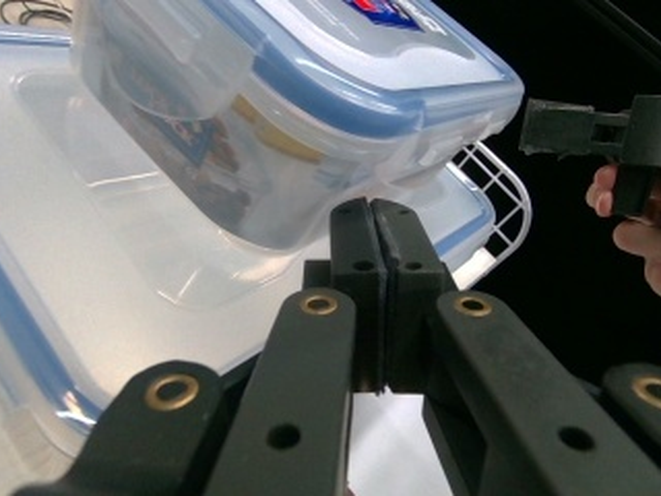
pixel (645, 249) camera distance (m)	0.23
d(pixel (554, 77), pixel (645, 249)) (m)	0.93
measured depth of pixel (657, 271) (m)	0.23
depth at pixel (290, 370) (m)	0.06
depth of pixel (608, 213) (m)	0.24
